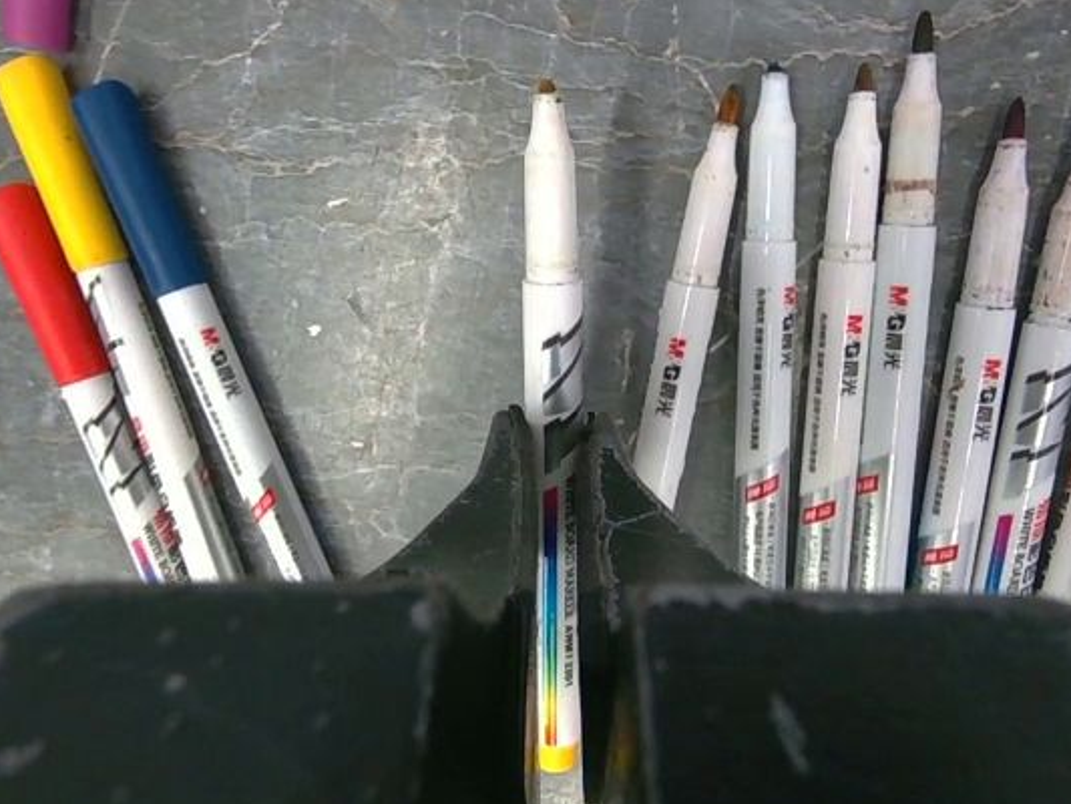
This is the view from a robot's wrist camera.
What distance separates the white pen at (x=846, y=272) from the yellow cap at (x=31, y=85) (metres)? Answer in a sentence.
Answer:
The segment joining the white pen at (x=846, y=272) and the yellow cap at (x=31, y=85) has a length of 0.158 m.
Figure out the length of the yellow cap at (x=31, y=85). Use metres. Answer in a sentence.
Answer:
The actual length of the yellow cap at (x=31, y=85) is close to 0.042 m.
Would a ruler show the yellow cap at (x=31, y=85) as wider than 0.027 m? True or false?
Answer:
False
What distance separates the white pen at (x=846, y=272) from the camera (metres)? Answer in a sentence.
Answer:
Looking through the camera, the white pen at (x=846, y=272) is about 0.139 m away.
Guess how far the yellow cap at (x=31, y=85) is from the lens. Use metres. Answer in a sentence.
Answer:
The range from the camera to the yellow cap at (x=31, y=85) is 0.150 m.
